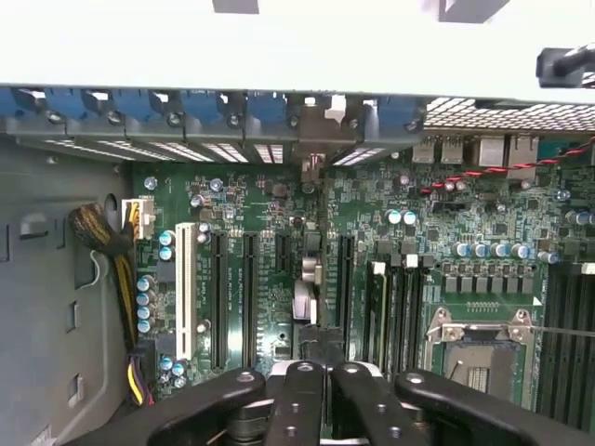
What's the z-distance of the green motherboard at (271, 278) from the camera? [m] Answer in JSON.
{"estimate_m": 0.239}
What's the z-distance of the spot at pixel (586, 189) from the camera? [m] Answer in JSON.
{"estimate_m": 0.242}
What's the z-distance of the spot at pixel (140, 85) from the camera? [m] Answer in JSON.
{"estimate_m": 0.083}
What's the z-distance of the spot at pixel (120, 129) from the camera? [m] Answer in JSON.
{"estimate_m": 0.124}
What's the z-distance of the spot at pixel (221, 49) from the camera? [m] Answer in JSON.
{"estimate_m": 0.082}
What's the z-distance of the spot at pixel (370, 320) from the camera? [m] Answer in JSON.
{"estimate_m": 0.241}
